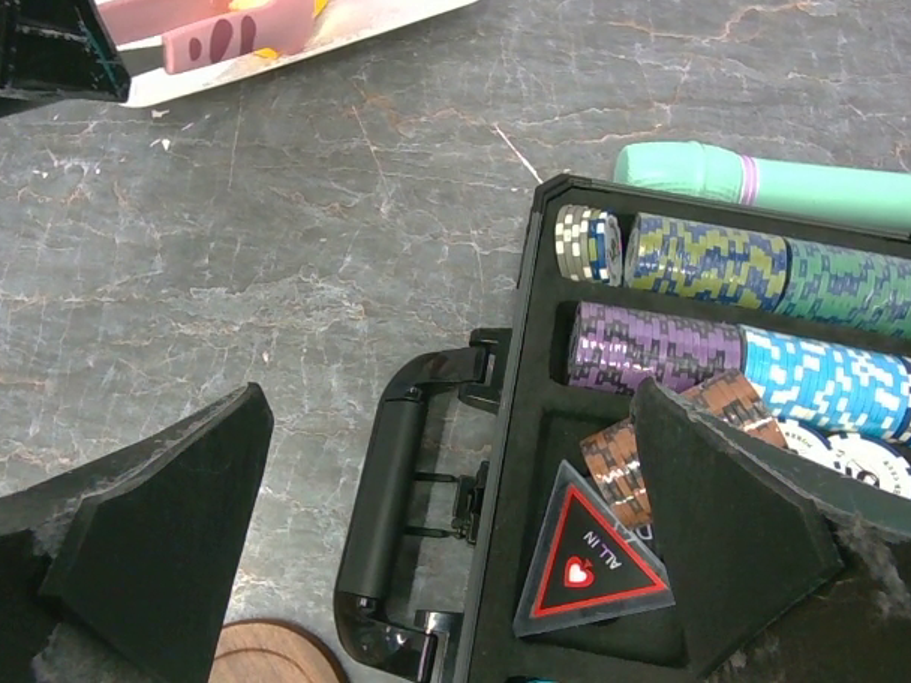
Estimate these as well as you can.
The mint-green tube seen at column 814, row 189 — how far ahead of the fingertips along the approach axis? [millimeters] Just the number.
Answer:
191
Sideways distance, fingertips to the case handle seen at column 391, row 489? [millimeters] Just the number. Use signs: + is right.
Answer:
-28
20 millimeters forward along the gripper axis — would that still leave it short of the case handle seen at column 391, row 489? (yes/no)
Answer:
yes
Which way to the mint-green tube seen at column 814, row 189 from the tool tip, left or right?
Answer:
right
